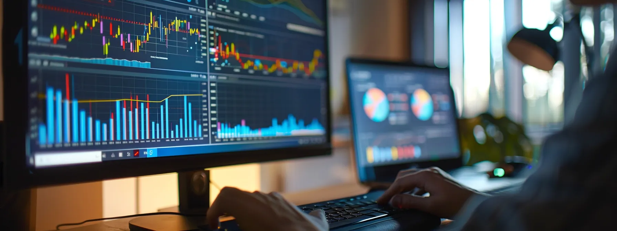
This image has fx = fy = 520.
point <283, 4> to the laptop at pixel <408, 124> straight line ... 0.449 m.
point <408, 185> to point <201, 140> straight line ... 0.345 m.
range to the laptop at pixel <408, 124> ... 1.221 m.
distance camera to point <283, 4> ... 0.947 m.
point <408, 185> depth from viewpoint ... 0.861 m.
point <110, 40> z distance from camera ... 0.710 m.
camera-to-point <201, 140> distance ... 0.797 m.
